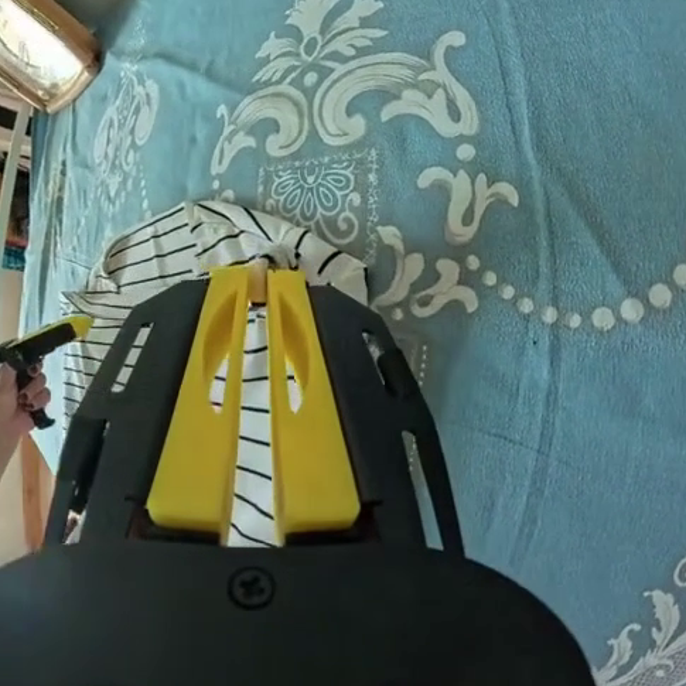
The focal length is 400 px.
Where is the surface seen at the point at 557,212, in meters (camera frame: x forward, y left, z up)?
(0.209, -0.128, 0.069)

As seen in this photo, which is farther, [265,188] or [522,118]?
[265,188]

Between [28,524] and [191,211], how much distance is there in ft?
15.60

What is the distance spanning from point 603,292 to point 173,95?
1.817 ft

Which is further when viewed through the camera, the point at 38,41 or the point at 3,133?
the point at 3,133

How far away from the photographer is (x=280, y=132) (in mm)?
333

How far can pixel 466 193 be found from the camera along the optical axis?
24.2 cm

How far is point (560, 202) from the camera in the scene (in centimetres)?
20.8

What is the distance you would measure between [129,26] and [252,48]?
19.71 inches

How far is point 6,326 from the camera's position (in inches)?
107.20

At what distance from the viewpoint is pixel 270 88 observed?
1.101 feet

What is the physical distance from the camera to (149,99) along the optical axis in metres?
0.49

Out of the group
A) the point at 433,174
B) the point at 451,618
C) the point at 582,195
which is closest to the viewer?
the point at 451,618

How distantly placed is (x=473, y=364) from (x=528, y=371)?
0.113 ft

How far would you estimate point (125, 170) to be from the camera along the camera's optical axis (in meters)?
0.54

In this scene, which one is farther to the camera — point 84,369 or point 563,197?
point 84,369

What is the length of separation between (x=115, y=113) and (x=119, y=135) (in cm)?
7.1

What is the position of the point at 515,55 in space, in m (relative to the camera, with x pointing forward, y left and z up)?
(0.208, -0.124, 0.178)

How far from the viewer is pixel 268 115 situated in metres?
0.34

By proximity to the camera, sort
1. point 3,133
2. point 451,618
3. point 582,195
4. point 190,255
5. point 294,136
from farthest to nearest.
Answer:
point 3,133, point 190,255, point 294,136, point 582,195, point 451,618

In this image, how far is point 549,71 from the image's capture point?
7.76 inches

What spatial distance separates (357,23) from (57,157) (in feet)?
3.23

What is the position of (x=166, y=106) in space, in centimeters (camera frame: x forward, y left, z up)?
(46.0, 24.4, 33.6)
